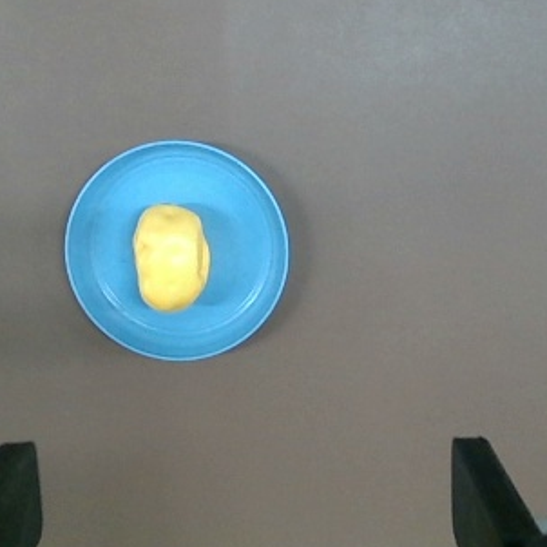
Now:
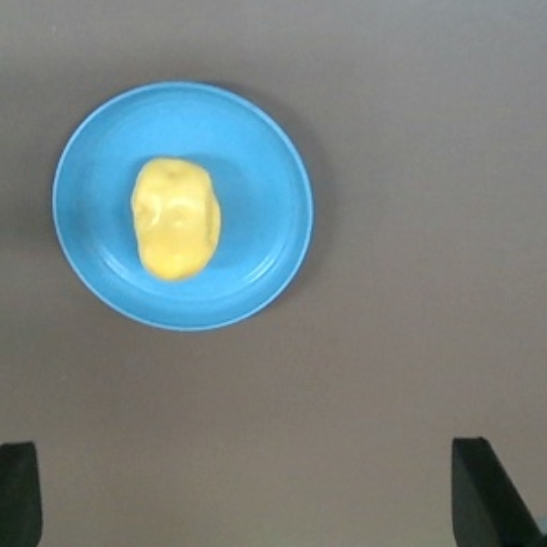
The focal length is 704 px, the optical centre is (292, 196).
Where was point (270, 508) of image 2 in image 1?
[256, 538]
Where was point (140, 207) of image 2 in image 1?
[140, 244]
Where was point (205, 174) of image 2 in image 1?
[196, 218]
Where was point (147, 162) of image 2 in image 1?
[147, 208]
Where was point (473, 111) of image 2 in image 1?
[423, 163]
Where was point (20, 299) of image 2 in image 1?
[31, 337]
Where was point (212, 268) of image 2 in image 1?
[202, 305]
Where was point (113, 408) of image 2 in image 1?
[111, 440]
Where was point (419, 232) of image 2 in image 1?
[382, 270]
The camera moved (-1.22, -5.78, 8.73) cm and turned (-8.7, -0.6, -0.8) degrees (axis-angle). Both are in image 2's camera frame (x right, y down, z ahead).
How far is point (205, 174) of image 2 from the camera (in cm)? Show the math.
Same point in image 1: (196, 218)
Lens distortion: small
Corrected for the turn = (196, 218) rotated by (8.7, 0.6, 0.8) degrees = (203, 109)
Shift in y = 109 - 174 = -65 px
Pixels from centre = 109 - 196 = -87 px
Depth = (focal length * move down - pixels from centre * move ahead) / shift = (704 * (-5.78) - (-87) * 8.73) / (-65) = (-4069.12 - (-759.51)) / (-65) = -3309.61 / (-65) = 50.9 cm
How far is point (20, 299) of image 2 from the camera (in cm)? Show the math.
Same point in image 1: (31, 337)
Lens distortion: small
Corrected for the turn = (31, 337) rotated by (8.7, 0.6, 0.8) degrees = (43, 224)
Shift in y = 224 - 299 = -75 px
Pixels from centre = 224 - 196 = 28 px
Depth = (focal length * move down - pixels from centre * move ahead) / shift = (704 * (-5.78) - 28 * 8.73) / (-75) = (-4069.12 - 244.44) / (-75) = -4313.56 / (-75) = 57.5 cm
